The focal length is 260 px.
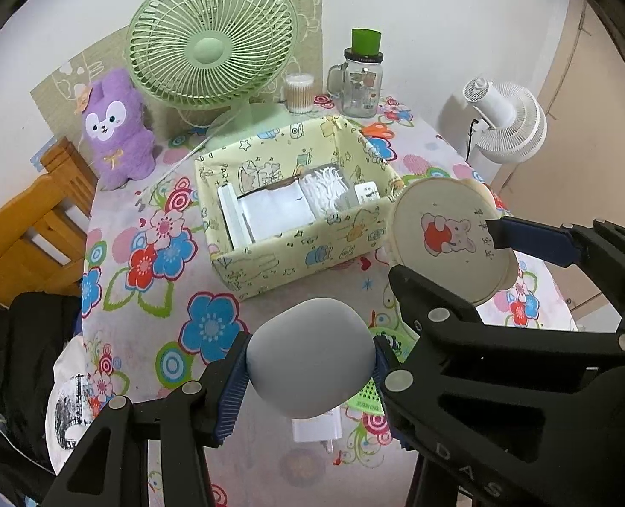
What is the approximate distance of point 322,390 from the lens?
0.292 ft

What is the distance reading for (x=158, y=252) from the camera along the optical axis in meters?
0.33

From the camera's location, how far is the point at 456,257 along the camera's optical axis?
118 mm

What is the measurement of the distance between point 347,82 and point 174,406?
1.706ft

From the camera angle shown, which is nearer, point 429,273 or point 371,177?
point 429,273

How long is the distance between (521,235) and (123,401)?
0.630 ft

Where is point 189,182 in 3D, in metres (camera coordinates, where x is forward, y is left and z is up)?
(0.392, 0.204, 0.121)

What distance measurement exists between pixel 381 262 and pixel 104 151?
0.49m

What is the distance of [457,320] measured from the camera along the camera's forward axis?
0.232 feet

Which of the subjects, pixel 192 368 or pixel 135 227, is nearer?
pixel 192 368

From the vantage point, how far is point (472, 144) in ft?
2.15

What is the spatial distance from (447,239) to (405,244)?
2.4 centimetres

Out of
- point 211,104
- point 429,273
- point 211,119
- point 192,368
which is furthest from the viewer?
point 211,119

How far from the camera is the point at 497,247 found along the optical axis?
118 millimetres

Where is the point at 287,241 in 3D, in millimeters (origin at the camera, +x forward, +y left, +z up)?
(221, 21, 10)

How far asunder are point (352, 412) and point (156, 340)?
239 millimetres

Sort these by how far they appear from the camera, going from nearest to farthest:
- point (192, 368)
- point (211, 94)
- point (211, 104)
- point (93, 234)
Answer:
point (192, 368) < point (211, 94) < point (211, 104) < point (93, 234)

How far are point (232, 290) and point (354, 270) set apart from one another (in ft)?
0.46

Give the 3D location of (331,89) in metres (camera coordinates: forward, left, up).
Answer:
(0.453, -0.040, 0.331)

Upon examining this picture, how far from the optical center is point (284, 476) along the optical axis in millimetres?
192

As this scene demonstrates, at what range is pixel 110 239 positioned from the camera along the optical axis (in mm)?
340

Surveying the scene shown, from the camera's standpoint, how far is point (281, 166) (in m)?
0.33

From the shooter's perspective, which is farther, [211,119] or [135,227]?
[211,119]
